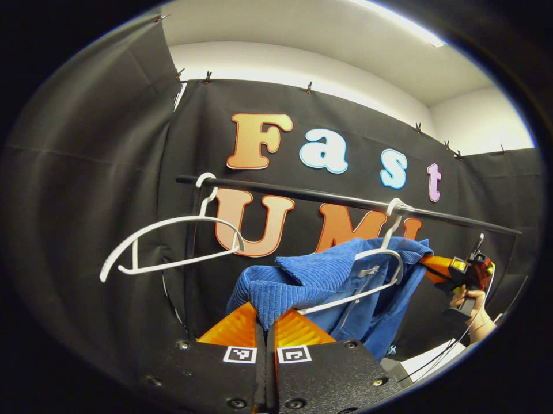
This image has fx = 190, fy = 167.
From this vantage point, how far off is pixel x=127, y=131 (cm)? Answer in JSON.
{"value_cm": 44.4}
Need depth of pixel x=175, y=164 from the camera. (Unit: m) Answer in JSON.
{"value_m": 0.709}
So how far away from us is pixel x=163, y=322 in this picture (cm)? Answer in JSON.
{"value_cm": 62.5}
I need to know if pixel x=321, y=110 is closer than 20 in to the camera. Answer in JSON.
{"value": false}
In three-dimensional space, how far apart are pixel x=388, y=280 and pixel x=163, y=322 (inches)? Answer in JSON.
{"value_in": 39.2}
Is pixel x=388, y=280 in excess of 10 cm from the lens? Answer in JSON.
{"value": true}
